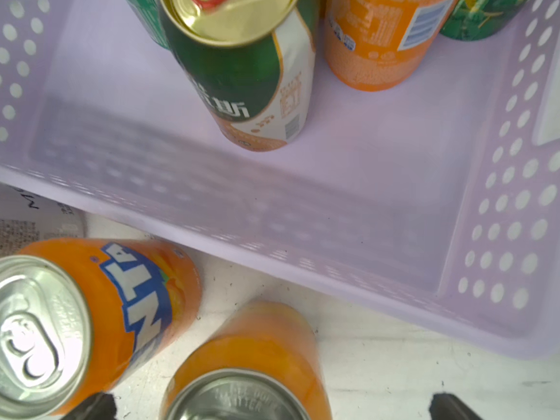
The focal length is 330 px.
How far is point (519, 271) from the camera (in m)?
0.148
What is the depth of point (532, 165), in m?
0.160
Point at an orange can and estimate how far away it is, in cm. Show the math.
Position in the image: (69, 311)
Edge pixels: (35, 242), (111, 387)
Apparent size = sqrt((111 - 35)**2 + (387 - 242)**2) = 164 px
True size ~ 5.9 cm
Distance from the camera = focal length * true size / apparent size = 330 * 5.9 / 164 = 11.9 cm
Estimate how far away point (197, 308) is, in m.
0.214
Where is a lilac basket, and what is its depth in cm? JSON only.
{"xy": [428, 204], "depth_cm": 21.5}
